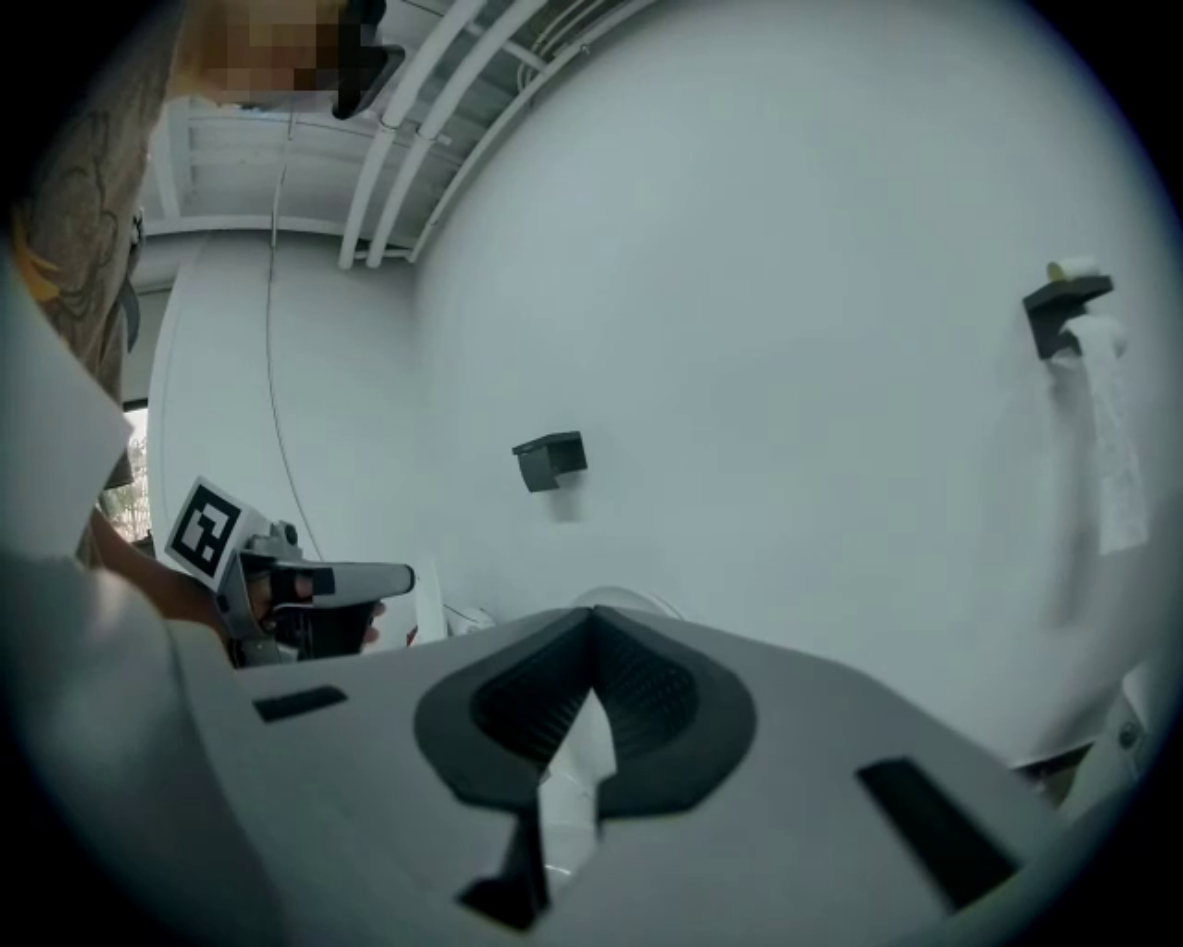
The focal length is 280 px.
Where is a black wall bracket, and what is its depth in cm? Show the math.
Location: (551, 455)
Opposite edges: (521, 473), (582, 451)
Size in pixels = √((582 - 521)² + (473 - 451)²) = 65 px
True size ≈ 16.9 cm
Depth = focal length · true size / size in pixels = 280 · 16.9 / 65 = 72.8 cm
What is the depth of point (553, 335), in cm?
72.4
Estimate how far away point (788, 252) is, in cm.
34.8
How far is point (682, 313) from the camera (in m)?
0.495
